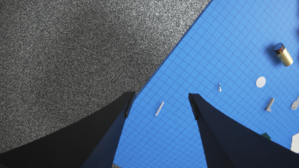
To face the driver bit at (159, 108) head-on, the hand should translate 0.3 inches left and 4.4 inches down.
The in-plane displacement between the gripper axis and the hex key at (269, 105) amounts to 9.7 inches right and 4.5 inches down.
The side-to-side move that centers the gripper on the key at (296, 102) is 13.4 inches right.
Depth-wise, along the approach, the key at (296, 102) lies in front of the fingers by 7.4 inches.
Seen from the wrist camera, the battery at (283, 54) is offset from the fingertips by 9.9 inches right.
